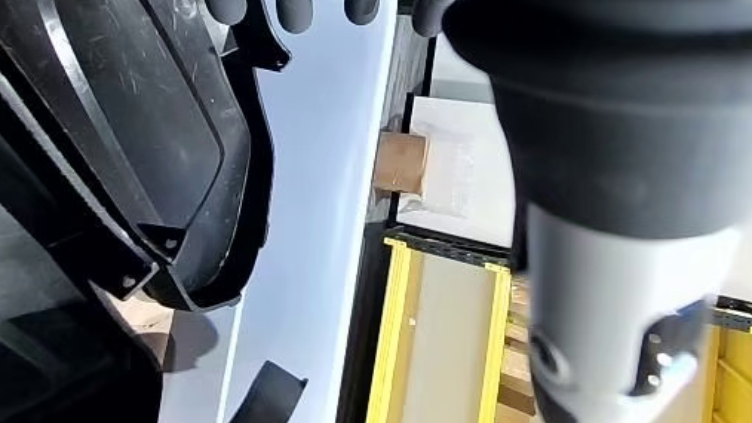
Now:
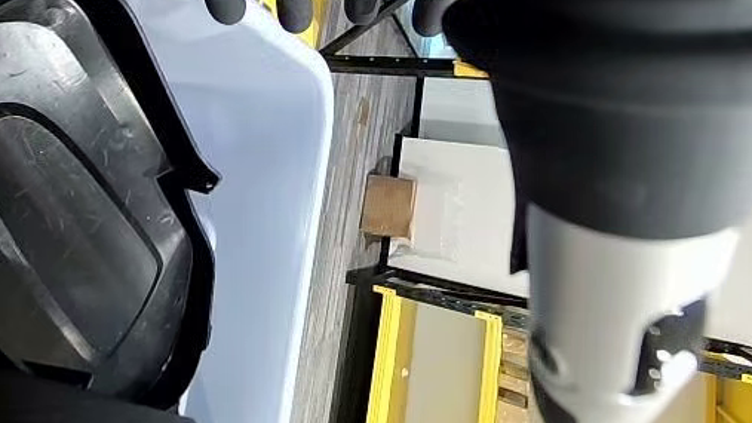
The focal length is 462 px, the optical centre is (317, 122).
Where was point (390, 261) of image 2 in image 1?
[399, 217]
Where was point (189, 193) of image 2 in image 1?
[257, 73]
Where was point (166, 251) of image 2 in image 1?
[228, 142]
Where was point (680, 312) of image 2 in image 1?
on the gripper
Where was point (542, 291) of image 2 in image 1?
on the gripper
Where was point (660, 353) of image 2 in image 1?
on the gripper
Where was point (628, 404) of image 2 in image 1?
on the gripper
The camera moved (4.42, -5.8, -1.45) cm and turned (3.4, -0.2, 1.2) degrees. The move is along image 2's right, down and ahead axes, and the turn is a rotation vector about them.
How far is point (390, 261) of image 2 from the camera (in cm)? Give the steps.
Same point in image 1: (399, 217)
Lens distortion: small
With the camera's turn undone = (399, 217) rotated by (-3.4, 0.2, -1.2) degrees = (404, 244)
Shift in y = 244 - 261 = -17 px
Pixels from centre = 244 - 122 = 122 px
Depth = (focal length * move down - pixels from centre * move ahead) / shift = (462 * (-5.8) - 122 * (-1.45)) / (-17) = (-2679.6 - (-176.9)) / (-17) = -2502.7 / (-17) = 147.2 cm
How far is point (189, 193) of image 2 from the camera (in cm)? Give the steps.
Same point in image 1: (257, 73)
Lens distortion: small
With the camera's turn undone = (257, 73) rotated by (-3.4, 0.2, -1.2) degrees = (258, 102)
Shift in y = 102 - 193 = -91 px
Pixels from centre = 102 - 122 = -20 px
Depth = (focal length * move down - pixels from centre * move ahead) / shift = (462 * (-5.8) - (-20) * (-1.45)) / (-91) = (-2679.6 - 29) / (-91) = -2708.6 / (-91) = 29.8 cm
